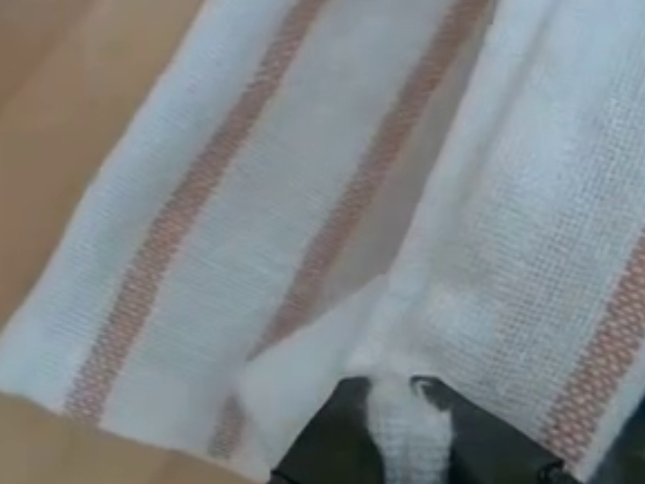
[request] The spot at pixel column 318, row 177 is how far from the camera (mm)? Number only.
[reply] 146
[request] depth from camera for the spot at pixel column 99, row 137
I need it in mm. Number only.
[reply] 138
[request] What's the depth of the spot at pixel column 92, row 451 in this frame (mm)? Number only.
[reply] 149
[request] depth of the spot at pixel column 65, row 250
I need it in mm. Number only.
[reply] 138
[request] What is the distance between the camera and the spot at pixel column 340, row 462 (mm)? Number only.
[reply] 74
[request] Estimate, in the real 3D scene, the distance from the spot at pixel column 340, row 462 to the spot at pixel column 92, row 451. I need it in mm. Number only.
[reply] 92
